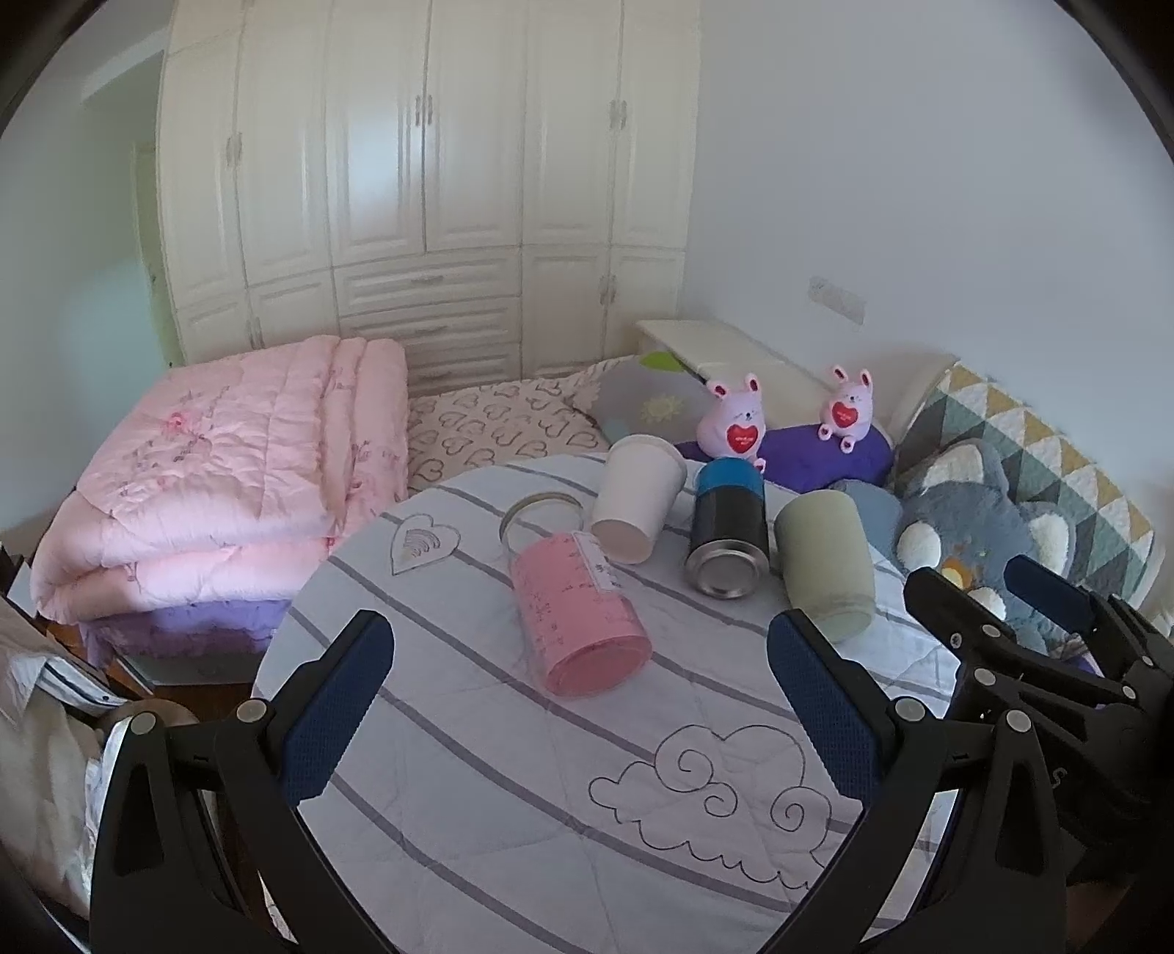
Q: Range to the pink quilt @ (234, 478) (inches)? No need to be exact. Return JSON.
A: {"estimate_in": 26}
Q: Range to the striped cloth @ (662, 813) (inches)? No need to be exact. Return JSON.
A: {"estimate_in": 8}
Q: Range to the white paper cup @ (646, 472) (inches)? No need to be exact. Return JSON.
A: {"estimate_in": 14}
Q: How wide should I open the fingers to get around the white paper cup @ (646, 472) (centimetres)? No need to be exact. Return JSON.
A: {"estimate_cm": 6}
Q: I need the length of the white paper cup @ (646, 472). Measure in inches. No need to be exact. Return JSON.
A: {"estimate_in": 4}
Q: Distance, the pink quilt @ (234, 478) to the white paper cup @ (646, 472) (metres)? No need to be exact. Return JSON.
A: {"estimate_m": 0.75}
